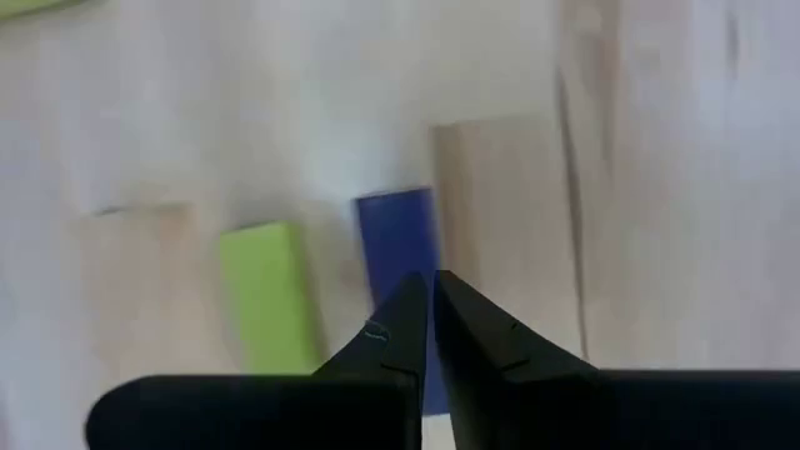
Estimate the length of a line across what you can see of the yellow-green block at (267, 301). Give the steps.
True size ≈ 2.7 cm
Endpoints: (231, 309), (310, 292)
Size in pixels = √((310 - 231)² + (309 - 292)²) = 81 px
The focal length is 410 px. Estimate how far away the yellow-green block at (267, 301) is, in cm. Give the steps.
Depth = focal length · true size / size in pixels = 410 · 2.7 / 81 = 13.7 cm
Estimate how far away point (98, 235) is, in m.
0.15
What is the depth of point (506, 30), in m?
0.13
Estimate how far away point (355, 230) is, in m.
0.14
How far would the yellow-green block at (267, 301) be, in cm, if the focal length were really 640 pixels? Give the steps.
Depth = focal length · true size / size in pixels = 640 · 2.7 / 81 = 21.3 cm
